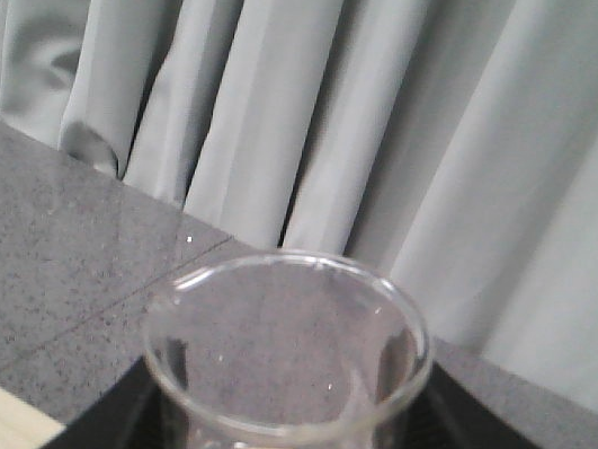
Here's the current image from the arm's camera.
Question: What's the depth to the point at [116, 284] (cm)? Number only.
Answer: 44.6

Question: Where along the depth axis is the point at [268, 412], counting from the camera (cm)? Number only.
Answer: 11.7

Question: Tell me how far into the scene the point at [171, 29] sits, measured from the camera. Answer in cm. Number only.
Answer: 59.6

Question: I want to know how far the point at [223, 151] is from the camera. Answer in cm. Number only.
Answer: 56.4

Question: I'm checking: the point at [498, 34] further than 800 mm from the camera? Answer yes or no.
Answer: No

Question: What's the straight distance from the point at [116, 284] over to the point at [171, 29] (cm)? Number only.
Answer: 29.9

